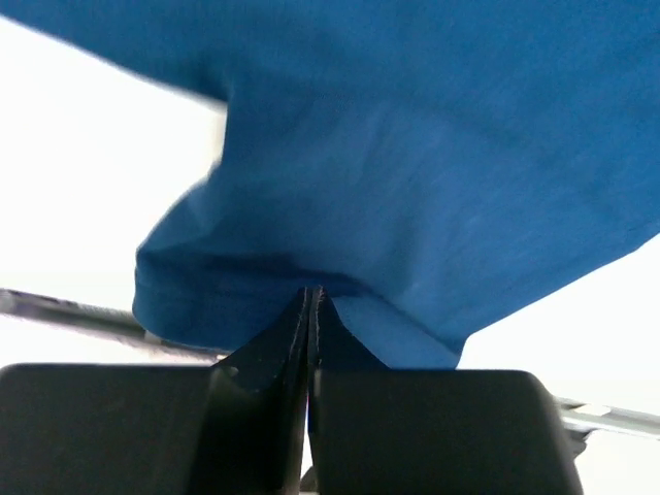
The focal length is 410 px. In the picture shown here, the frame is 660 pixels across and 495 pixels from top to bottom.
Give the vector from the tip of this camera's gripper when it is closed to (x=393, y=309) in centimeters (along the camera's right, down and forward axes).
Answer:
(3.9, 1.3, 6.2)

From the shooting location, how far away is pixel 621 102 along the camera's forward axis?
0.559 feet

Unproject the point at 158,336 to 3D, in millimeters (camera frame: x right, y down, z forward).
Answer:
(-80, 39, 187)

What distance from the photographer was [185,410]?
0.032 meters

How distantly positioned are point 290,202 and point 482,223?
9.1 centimetres

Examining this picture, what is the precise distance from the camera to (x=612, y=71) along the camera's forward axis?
162mm

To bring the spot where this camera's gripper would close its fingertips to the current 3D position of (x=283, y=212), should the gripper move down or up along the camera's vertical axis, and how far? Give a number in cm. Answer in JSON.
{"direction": "up", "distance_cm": 3.4}

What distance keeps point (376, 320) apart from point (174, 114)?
0.438 feet

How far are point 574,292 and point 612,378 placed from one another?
0.107 metres

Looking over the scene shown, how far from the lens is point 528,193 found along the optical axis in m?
0.186

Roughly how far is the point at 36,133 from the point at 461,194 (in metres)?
0.168

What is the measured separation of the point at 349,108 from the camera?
0.153 meters

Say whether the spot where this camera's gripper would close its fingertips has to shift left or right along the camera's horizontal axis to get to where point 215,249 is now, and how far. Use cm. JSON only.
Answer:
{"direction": "left", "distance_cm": 4.3}

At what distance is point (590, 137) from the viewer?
17.7 centimetres

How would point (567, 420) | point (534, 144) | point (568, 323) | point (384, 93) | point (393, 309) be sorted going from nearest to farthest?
point (384, 93), point (534, 144), point (393, 309), point (568, 323), point (567, 420)

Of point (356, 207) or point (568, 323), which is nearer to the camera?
point (356, 207)

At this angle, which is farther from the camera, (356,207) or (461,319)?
(461,319)

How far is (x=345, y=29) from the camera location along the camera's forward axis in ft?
0.454

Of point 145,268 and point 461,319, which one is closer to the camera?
point 145,268

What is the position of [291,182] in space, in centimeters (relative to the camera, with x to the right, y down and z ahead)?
(-1.6, -2.9, 16.2)

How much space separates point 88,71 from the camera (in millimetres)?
134

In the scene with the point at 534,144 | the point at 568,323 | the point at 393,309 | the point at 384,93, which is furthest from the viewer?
the point at 568,323

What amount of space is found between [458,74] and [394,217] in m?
0.062

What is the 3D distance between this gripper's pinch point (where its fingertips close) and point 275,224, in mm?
40

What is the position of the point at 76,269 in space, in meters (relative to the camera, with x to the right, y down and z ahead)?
(-0.110, 0.007, 0.173)

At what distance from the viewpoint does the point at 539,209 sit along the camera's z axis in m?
0.192

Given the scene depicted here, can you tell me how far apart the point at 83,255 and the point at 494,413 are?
0.183 meters
